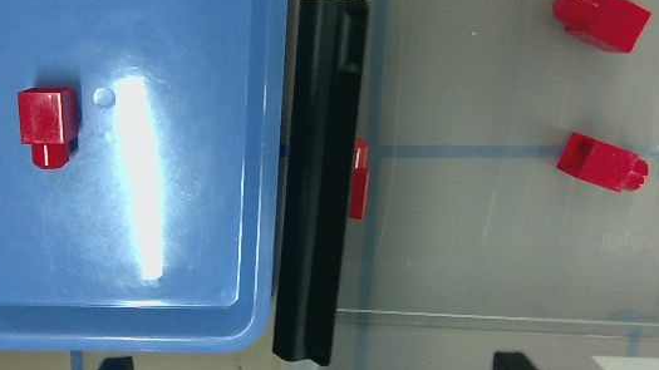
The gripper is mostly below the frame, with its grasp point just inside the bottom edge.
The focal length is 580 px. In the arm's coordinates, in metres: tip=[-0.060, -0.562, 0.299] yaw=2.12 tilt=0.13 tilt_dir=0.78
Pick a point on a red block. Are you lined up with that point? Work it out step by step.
Red block: pixel (600, 18)
Where the gripper would land: (283, 220)
Error right in the picture ≈ 0.229 m
Error up in the picture ≈ 0.096 m
Picture right, in the arm's axes = (cos(yaw), sin(yaw)) = (cos(2.12), sin(2.12)) = (-0.522, 0.853)
Picture up, in the arm's axes = (-sin(yaw), cos(yaw)) = (-0.853, -0.522)
Move = error right × picture right + error up × picture up = 0.229 × (-0.522, 0.853) + 0.096 × (-0.853, -0.522) = (-0.201, 0.145) m
Target = tip + move = (-0.060, -0.562) + (-0.201, 0.145) = (-0.261, -0.417) m
Distance to move = √((-0.201)² + 0.145²) = 0.248 m
Lined up (within 0.02 m)? 0.248 ≥ 0.02, so no
